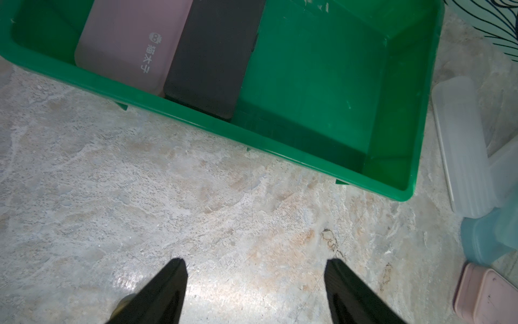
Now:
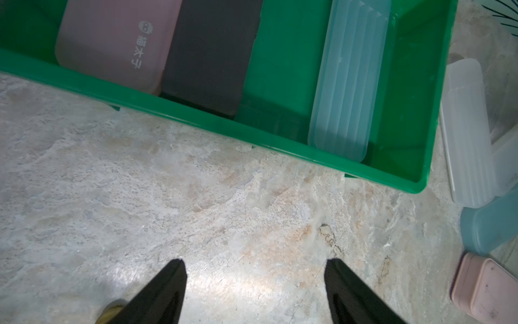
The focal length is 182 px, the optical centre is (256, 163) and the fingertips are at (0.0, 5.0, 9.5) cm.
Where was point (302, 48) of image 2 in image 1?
[300, 64]
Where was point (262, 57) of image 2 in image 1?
[265, 71]
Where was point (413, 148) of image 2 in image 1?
[400, 158]
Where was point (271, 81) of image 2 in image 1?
[273, 93]
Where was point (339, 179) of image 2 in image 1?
[340, 186]
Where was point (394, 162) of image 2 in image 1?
[383, 170]
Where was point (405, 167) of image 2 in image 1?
[393, 176]
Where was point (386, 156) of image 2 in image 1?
[376, 165]
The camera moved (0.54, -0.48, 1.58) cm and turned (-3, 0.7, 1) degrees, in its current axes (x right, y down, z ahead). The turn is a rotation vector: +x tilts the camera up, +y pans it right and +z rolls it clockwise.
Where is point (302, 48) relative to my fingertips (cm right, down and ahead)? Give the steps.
Same point in image 1: (300, 64)
Lens distortion: small
With the camera's turn undone = (300, 64) rotated by (3, -0.7, -1) degrees = (297, 51)
Shift in x = 297 − 302 = -5 px, too small to triangulate
Depth ≈ 21.5 cm
Right of the camera ≈ 5.4 cm
Down from the camera ≈ -12.8 cm
From the fingertips = (right, down, depth) − fingertips = (5.4, -12.8, 21.5) − (0.0, 5.0, 9.5) = (5.4, -17.8, 12.0) cm
Would the fingertips close on that exact spot? no
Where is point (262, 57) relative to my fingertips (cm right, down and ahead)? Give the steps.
Same point in image 1: (265, 71)
Lens distortion: small
With the camera's turn undone = (265, 71) rotated by (3, -0.7, -1) degrees = (261, 59)
Shift in y = 59 − 57 = 2 px, too small to triangulate
Depth ≈ 20.1 cm
Right of the camera ≈ 0.7 cm
Down from the camera ≈ -10.9 cm
From the fingertips = (right, down, depth) − fingertips = (0.7, -10.9, 20.1) − (0.0, 5.0, 9.5) = (0.7, -15.9, 10.6) cm
Would the fingertips close on that exact spot? no
